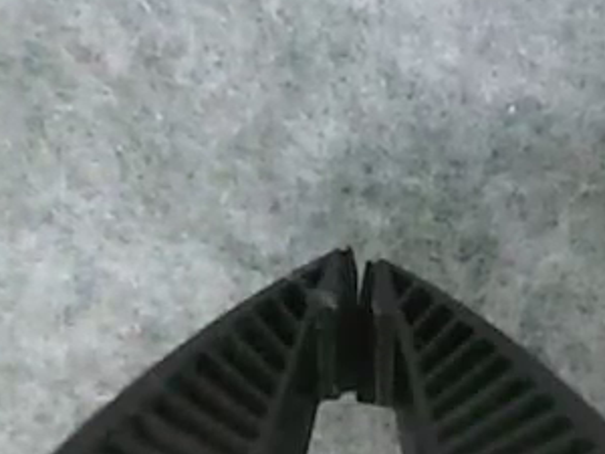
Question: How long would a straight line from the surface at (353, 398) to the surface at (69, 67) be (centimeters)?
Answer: Close to 6.1 cm.

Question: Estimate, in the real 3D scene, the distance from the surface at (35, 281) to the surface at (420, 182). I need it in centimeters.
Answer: It comes to 5.5 cm.

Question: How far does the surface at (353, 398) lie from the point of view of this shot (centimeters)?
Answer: 13.0 cm.

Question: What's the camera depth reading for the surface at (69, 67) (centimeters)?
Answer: About 13.0 cm.

